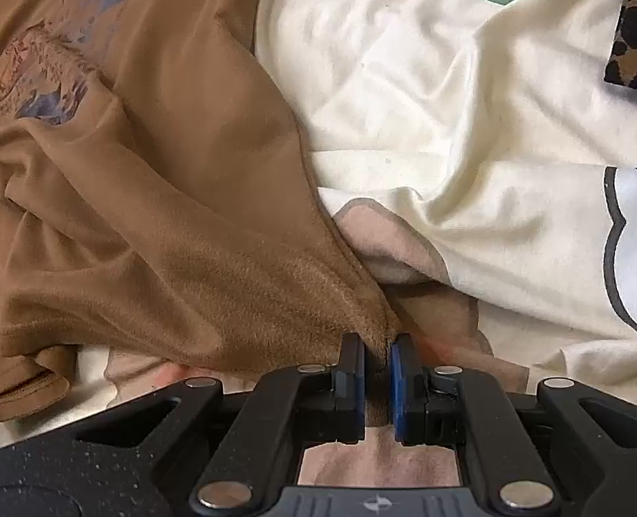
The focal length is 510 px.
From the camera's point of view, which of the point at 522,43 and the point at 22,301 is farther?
the point at 22,301

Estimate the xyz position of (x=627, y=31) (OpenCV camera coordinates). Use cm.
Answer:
(12.8, -9.5, 17.2)

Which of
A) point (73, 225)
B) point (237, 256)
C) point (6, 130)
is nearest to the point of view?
point (237, 256)

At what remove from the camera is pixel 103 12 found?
1.286ft

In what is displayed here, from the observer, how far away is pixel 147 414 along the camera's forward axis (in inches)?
3.21

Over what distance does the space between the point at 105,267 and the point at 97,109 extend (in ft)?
0.42

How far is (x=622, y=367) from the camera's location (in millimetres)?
144

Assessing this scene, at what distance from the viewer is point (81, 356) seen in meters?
0.27

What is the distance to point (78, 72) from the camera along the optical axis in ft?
1.10

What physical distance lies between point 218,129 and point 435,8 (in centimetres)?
12.7

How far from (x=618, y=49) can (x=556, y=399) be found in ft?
0.54

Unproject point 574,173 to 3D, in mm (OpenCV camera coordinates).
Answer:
(93, -31, 169)

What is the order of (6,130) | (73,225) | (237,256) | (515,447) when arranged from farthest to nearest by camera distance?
(6,130)
(73,225)
(237,256)
(515,447)

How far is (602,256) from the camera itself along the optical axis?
0.521 ft

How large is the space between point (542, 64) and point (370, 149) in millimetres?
87

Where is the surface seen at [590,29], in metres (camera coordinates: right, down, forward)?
(0.122, -0.104, 0.193)

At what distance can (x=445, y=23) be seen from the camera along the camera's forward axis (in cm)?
22.9

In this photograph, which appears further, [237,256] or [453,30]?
[453,30]

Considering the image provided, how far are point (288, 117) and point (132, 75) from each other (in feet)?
0.48

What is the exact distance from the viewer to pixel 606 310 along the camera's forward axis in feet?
0.51

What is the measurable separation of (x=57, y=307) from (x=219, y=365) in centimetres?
11.2

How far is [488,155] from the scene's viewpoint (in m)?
0.19
